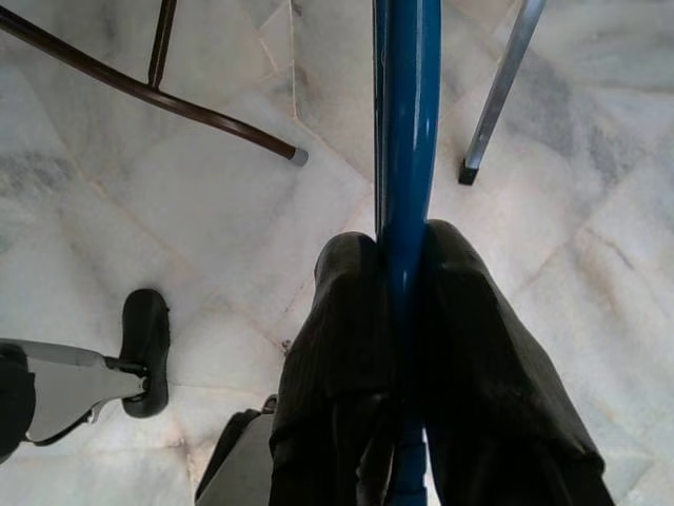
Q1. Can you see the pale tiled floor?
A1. yes

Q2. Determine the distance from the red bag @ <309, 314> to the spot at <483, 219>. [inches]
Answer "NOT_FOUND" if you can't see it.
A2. NOT_FOUND

